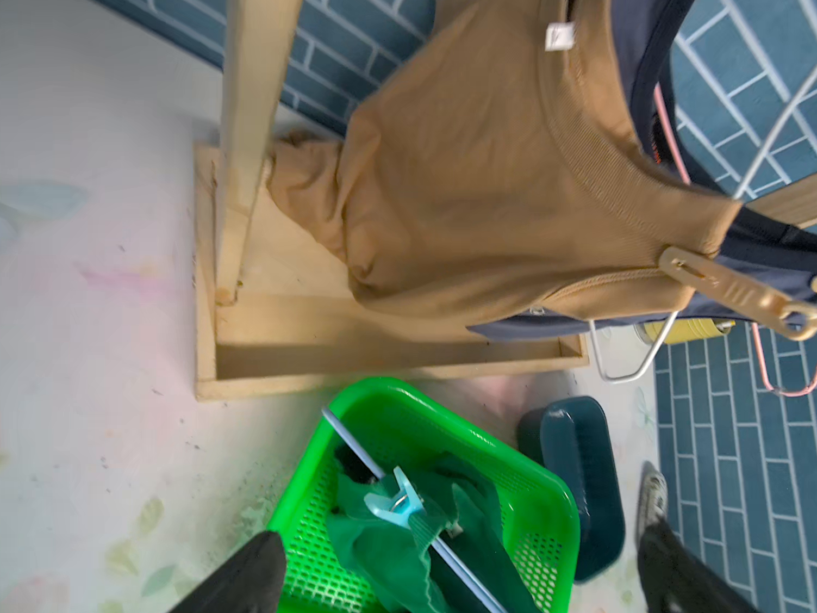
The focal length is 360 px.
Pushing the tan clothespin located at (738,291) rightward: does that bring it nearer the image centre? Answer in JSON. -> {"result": "no"}
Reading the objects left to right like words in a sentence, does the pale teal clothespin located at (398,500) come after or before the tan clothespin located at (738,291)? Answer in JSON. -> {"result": "before"}
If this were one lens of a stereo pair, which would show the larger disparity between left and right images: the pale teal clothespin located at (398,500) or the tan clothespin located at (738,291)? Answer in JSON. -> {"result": "the tan clothespin"}
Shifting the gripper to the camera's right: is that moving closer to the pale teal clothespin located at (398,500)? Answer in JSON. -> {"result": "no"}
